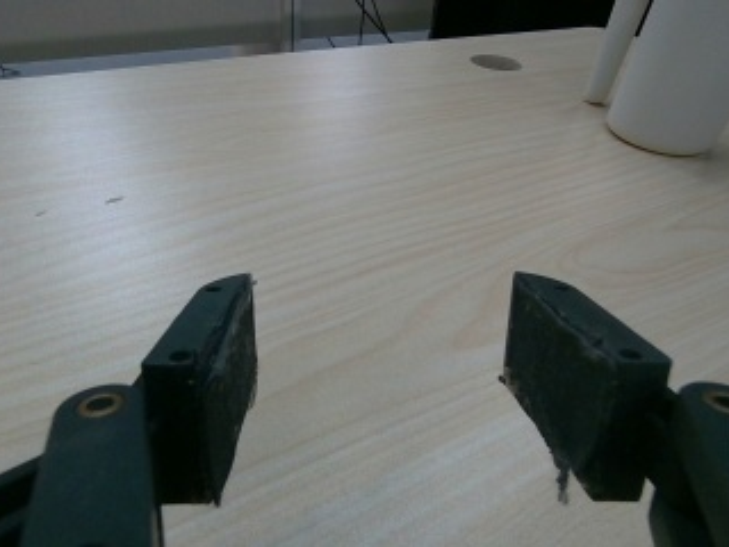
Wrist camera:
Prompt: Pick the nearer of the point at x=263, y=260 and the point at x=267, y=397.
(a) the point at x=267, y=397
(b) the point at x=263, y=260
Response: (a)

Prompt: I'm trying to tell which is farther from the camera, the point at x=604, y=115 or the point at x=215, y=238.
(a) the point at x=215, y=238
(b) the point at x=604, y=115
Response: (b)

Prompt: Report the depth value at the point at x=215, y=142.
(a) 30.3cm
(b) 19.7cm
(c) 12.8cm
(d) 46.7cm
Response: (a)

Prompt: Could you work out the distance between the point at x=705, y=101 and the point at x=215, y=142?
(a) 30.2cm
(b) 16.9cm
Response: (a)

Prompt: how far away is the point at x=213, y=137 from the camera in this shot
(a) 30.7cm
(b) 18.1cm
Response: (a)

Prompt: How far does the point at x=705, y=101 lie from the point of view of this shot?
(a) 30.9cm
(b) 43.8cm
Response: (a)

